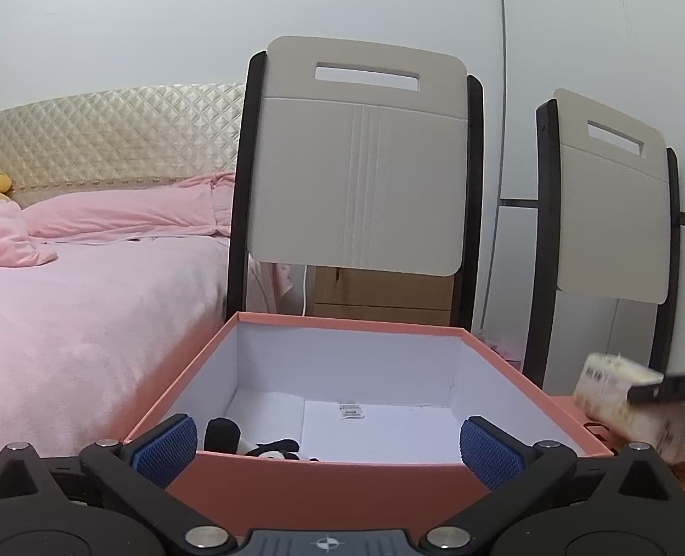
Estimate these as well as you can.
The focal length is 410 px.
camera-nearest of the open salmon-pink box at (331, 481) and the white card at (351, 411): open salmon-pink box
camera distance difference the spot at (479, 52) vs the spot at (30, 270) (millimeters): 905
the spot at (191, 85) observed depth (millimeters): 1201
